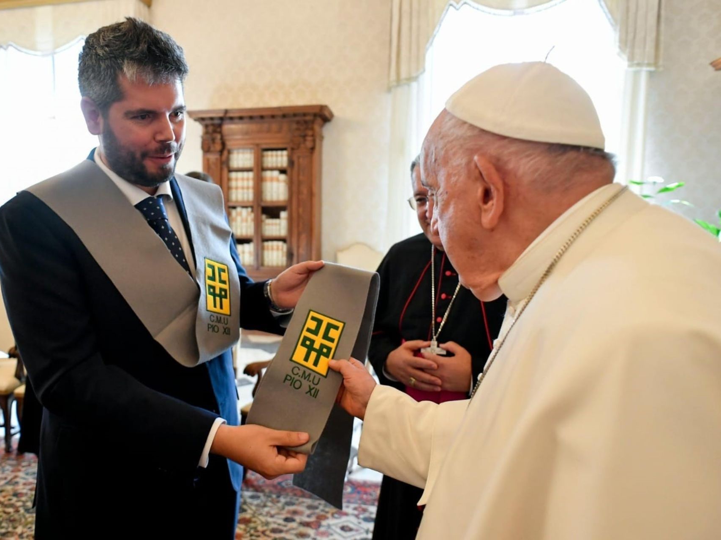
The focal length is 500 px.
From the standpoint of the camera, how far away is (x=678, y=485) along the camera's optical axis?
22.8 inches

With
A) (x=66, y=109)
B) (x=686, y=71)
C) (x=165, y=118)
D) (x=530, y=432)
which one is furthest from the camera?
(x=66, y=109)

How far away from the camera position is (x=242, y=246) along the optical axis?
4.97 meters

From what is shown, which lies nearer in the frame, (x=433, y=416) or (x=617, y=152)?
(x=433, y=416)

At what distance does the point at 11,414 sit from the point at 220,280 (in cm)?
346

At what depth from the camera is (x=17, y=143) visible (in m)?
5.84

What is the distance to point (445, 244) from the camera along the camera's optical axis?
37.4 inches

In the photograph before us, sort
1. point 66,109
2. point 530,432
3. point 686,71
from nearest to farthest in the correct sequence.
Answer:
point 530,432 < point 686,71 < point 66,109

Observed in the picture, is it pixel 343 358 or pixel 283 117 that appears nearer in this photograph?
pixel 343 358

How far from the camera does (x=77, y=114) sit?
5708 mm

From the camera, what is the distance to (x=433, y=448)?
1119mm

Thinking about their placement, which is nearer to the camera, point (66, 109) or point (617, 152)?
point (617, 152)

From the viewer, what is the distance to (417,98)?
473cm

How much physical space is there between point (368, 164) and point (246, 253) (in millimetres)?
1504

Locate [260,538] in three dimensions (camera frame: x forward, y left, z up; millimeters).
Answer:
(2598, 518, -1396)

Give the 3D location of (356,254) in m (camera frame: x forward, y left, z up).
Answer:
(4.96, 0.04, 0.15)

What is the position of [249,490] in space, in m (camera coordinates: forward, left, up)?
(3.08, 0.68, -1.36)

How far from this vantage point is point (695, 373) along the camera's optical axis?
586 millimetres

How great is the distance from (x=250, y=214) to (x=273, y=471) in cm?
414

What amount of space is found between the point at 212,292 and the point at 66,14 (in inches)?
234

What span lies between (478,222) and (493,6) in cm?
442

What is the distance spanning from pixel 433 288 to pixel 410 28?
12.2 ft

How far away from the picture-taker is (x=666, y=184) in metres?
4.49
